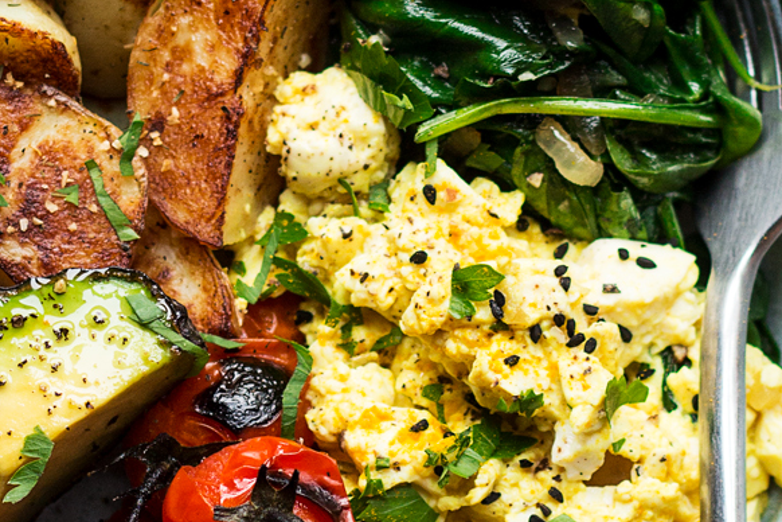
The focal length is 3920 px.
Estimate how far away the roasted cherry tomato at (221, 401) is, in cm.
57.5
